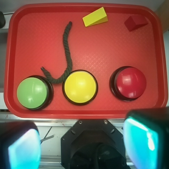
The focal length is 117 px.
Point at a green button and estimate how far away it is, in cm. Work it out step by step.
Location: (32, 93)
Endpoints: (23, 105), (41, 80)
Apparent span = √((41 − 23)² + (105 − 80)²) = 31 px
True span ≈ 6.8 cm
Distance = focal length × true span / apparent span = 117 × 6.8 / 31 = 25.7 cm
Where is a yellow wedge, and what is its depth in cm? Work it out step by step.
Location: (95, 17)
Endpoints: (83, 23), (106, 13)
Apparent span = √((106 − 83)² + (23 − 13)²) = 25 px
True span ≈ 6.0 cm
Distance = focal length × true span / apparent span = 117 × 6.0 / 25 = 28.1 cm
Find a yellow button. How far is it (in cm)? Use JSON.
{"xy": [79, 87], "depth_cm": 25.1}
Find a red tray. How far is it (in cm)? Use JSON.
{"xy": [116, 49], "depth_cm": 29.9}
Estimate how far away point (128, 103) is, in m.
0.29
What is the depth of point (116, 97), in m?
0.29
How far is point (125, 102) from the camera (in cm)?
28.7
